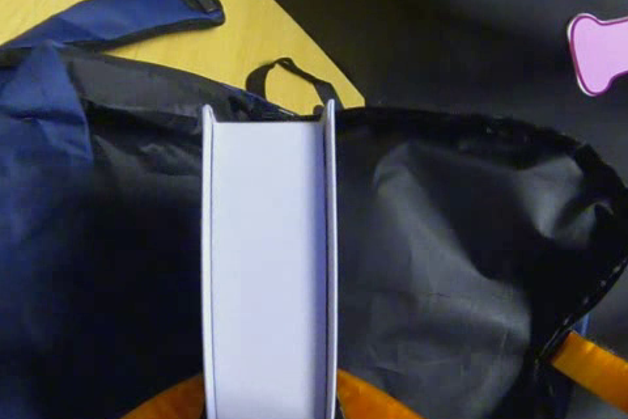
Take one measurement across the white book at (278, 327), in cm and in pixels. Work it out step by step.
Real size ≈ 3.8 cm
Edge pixels: (202, 328), (336, 327)
Size in pixels = √((336 − 202)² + (328 − 327)²) = 134 px
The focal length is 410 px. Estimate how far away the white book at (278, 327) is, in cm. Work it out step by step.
Distance = focal length × real size ÷ size in pixels = 410 × 3.8 ÷ 134 = 11.6 cm
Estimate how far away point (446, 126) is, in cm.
15.5
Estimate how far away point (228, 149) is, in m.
0.115
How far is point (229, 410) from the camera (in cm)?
10.5
